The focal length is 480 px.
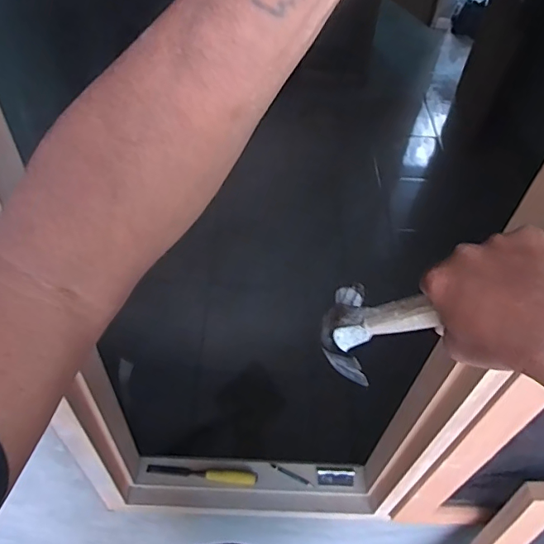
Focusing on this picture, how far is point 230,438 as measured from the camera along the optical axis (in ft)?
6.614

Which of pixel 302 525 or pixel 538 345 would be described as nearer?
pixel 538 345

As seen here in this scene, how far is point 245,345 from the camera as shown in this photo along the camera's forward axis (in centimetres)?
213.5

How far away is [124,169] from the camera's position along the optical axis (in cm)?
24.6

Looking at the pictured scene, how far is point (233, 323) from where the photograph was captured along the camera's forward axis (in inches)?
87.04

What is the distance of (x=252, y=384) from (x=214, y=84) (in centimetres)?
193.8

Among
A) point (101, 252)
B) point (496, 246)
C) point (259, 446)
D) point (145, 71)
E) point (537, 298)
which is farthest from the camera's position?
point (259, 446)

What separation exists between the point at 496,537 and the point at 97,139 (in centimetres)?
99.6

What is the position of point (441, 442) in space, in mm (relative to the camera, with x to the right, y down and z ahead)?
(253, 254, 717)

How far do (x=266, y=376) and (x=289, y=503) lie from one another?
3.493ft

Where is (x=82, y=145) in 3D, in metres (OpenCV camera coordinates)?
(-0.095, -0.064, 0.242)

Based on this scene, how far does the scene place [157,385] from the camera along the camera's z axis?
7.025 ft

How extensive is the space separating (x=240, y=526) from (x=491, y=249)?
1119 millimetres

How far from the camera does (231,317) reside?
223.6cm

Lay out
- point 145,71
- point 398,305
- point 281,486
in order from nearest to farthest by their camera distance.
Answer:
point 145,71, point 398,305, point 281,486

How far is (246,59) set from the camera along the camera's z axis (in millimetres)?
230

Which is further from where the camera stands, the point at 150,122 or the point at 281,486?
the point at 281,486

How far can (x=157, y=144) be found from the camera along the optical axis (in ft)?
0.798

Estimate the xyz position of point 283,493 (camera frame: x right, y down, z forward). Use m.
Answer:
(0.024, 0.474, 1.027)

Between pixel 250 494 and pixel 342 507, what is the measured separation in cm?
20.1

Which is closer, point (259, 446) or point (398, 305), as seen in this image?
point (398, 305)

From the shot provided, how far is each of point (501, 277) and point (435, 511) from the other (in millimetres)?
811

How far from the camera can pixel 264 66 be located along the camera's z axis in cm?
23.9
